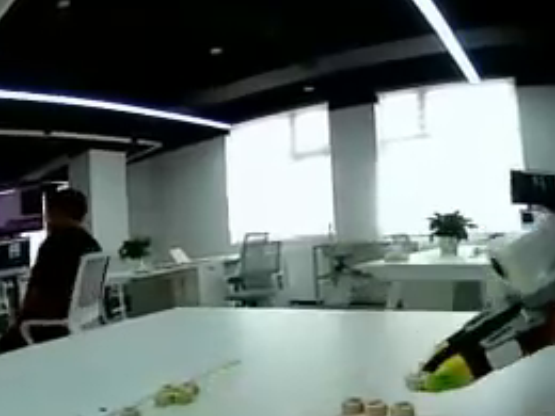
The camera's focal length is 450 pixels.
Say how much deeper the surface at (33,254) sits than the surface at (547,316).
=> Approx. 8.9 feet
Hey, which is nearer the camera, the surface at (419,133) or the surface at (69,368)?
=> The surface at (69,368)
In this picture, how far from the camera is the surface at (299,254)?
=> Approx. 17.5 feet
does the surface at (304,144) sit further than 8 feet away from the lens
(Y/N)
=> Y
